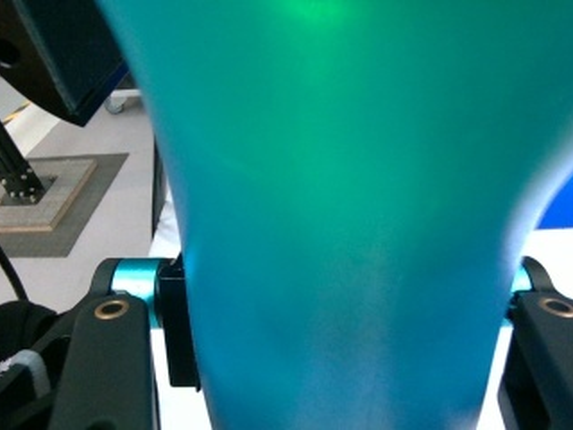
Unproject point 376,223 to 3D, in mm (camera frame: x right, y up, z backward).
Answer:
(11, -1, -50)

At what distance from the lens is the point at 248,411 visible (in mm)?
73

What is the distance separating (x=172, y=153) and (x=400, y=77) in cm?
3.1

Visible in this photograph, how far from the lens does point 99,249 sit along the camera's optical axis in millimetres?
1370

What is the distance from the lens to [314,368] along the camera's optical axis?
6.4cm

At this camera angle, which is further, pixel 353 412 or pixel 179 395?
pixel 179 395

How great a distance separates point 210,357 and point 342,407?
0.026 metres

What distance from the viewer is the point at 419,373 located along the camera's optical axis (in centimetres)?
6.5

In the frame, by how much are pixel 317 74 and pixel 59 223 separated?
1723 millimetres

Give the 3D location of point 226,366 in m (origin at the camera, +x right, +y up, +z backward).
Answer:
(-0.011, -0.028, -0.071)

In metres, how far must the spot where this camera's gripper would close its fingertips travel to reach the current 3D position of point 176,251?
0.215

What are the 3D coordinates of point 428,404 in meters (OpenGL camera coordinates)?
(0.025, -0.033, -0.069)

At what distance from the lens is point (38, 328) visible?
35.1 cm

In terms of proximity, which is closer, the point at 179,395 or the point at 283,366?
the point at 283,366

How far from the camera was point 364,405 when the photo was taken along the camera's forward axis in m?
0.067

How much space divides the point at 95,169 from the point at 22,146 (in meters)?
0.606

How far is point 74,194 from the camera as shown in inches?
63.87

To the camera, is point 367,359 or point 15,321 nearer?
point 367,359

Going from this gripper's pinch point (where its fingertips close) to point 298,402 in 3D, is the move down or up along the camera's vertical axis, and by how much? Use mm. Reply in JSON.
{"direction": "down", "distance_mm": 26}

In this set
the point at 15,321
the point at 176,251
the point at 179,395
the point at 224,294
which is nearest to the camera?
the point at 224,294

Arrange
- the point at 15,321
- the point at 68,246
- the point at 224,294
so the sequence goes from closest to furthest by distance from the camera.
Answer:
the point at 224,294
the point at 15,321
the point at 68,246

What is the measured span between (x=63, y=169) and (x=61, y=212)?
1.122 feet

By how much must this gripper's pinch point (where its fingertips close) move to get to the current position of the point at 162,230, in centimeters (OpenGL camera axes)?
(-11.0, -0.7, -21.5)

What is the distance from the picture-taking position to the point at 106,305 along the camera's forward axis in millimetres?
71

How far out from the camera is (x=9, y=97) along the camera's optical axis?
99.66 inches

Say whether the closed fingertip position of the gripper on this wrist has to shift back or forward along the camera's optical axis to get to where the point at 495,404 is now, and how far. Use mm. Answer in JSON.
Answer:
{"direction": "forward", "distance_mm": 94}
